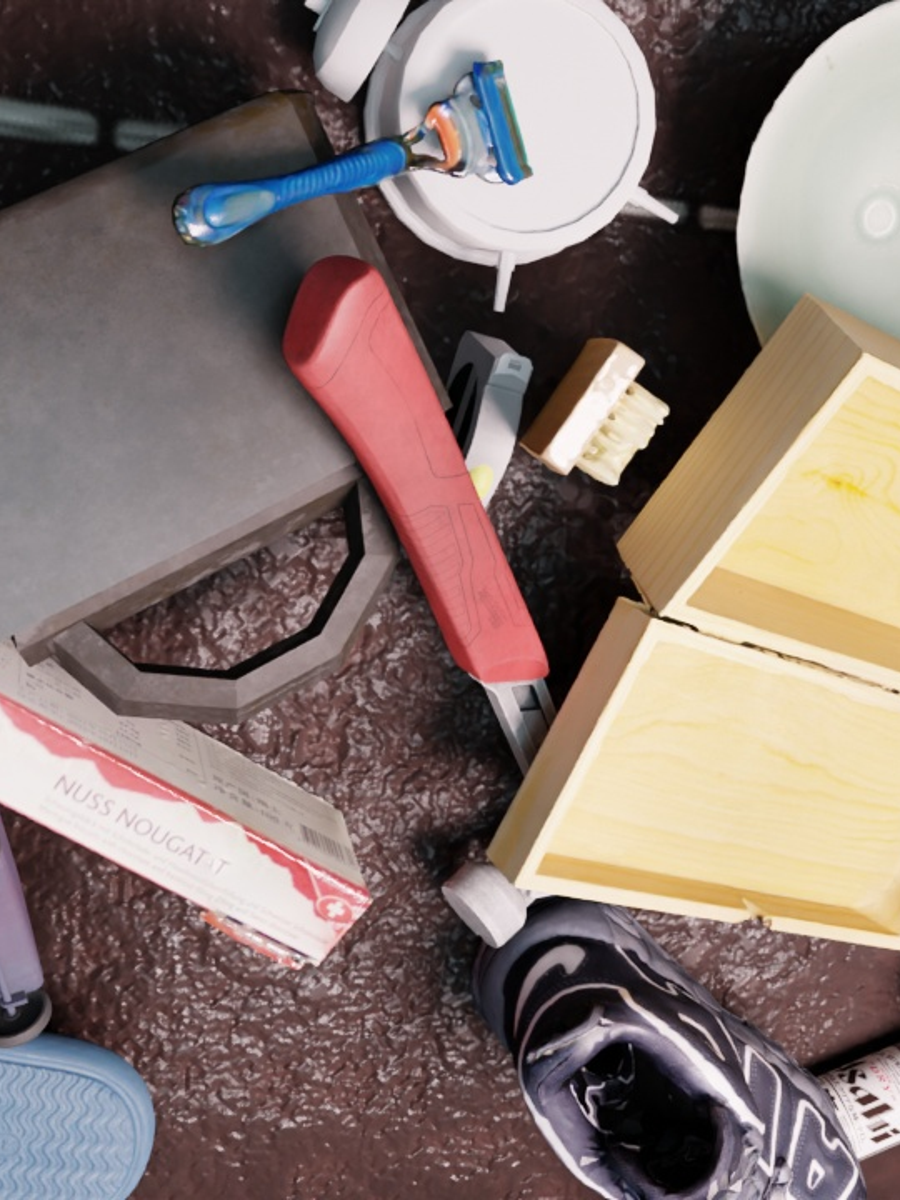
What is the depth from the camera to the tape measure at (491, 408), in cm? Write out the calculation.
Edge pixels: (514, 349), (481, 504)
Actual size parallel to the image plane ≈ 6.2 cm
Size in the image = √((514 − 481)² + (504 − 349)²) = 158 px
Focal length ≈ 1530 px
Distance from the camera = focal length × actual size ÷ size in the image = 1530 × 6.2 ÷ 158 = 60.0 cm
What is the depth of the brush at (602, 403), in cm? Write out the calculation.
Edge pixels: (637, 353), (555, 473)
Actual size parallel to the image plane ≈ 5.5 cm
Size in the image = √((637 − 555)² + (473 − 353)²) = 145 px
Distance from the camera = focal length × actual size ÷ size in the image = 1530 × 5.5 ÷ 145 = 58.0 cm
